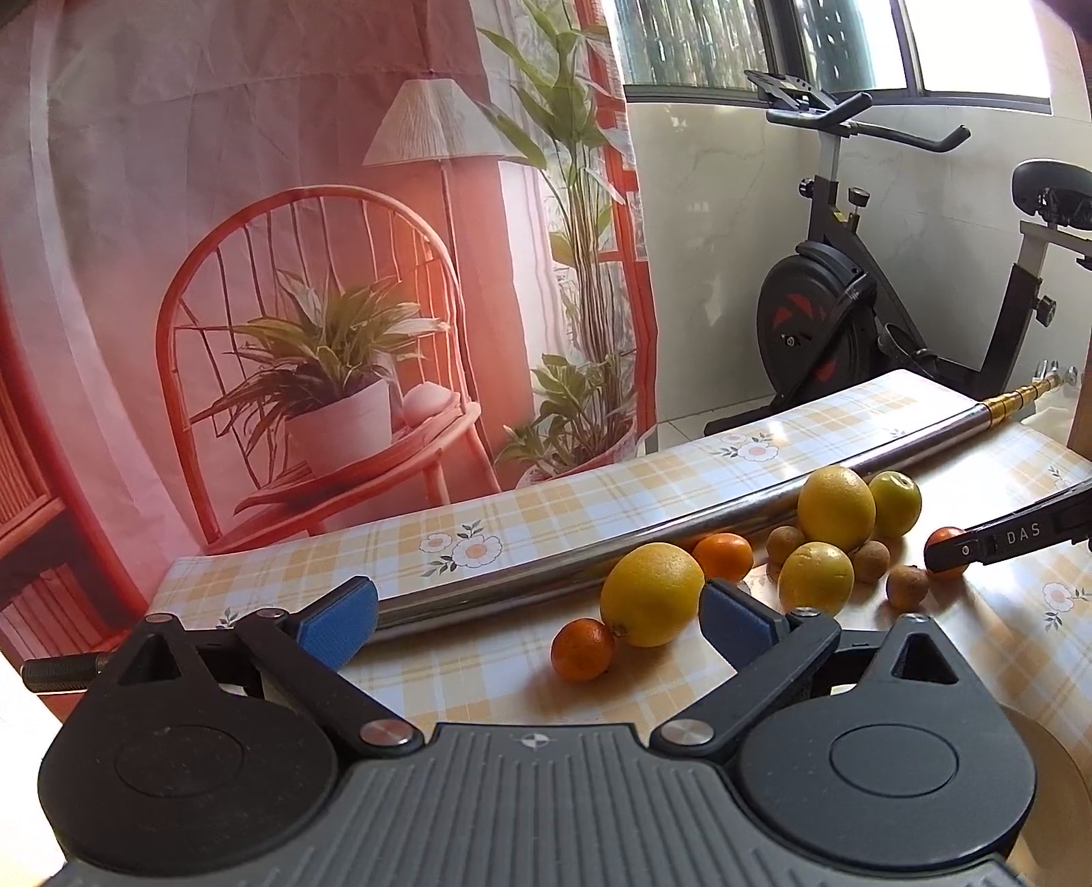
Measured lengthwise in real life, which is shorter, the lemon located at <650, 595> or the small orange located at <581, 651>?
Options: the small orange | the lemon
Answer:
the small orange
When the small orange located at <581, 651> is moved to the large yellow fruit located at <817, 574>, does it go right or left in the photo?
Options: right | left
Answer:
right
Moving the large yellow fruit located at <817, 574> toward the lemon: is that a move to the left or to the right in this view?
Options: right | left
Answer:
left
